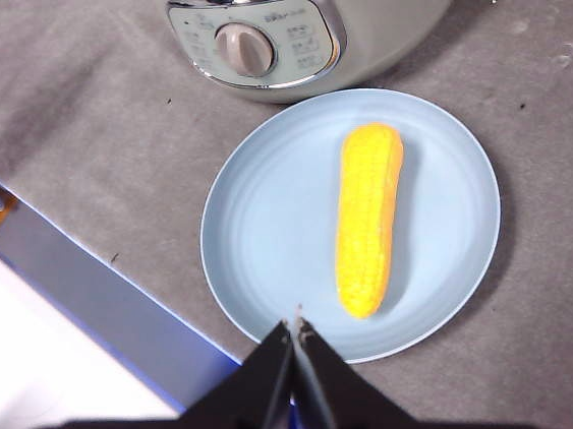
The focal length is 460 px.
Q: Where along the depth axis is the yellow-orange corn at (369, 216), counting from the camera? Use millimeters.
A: The yellow-orange corn at (369, 216) sits 288 millimeters from the camera.
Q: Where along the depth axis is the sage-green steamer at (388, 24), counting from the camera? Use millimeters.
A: The sage-green steamer at (388, 24) sits 308 millimeters from the camera.
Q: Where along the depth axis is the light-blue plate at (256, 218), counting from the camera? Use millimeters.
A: The light-blue plate at (256, 218) sits 349 millimeters from the camera.
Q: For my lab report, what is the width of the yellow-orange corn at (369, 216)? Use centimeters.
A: The yellow-orange corn at (369, 216) measures 3.5 centimeters across.
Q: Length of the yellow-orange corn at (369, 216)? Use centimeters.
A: Physically, the yellow-orange corn at (369, 216) is about 13.1 centimeters in length.
